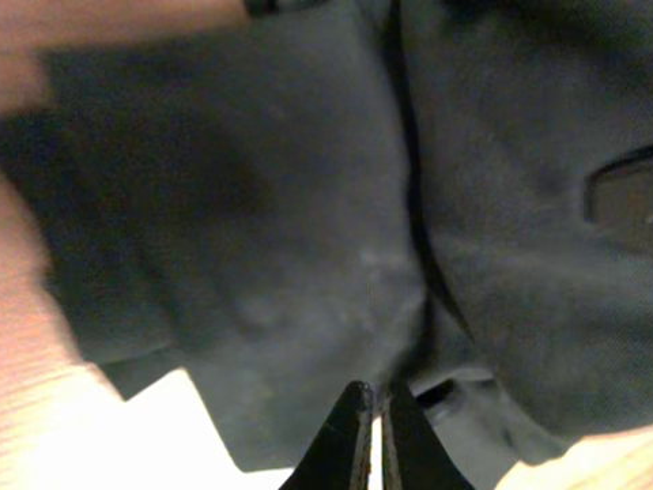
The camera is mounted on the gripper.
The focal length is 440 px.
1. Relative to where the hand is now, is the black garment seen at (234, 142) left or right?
The black garment seen at (234, 142)? left.
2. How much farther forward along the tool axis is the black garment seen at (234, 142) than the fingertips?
10.8 cm in the pointing direction.
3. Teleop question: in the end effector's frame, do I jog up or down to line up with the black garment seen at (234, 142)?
Shift up.
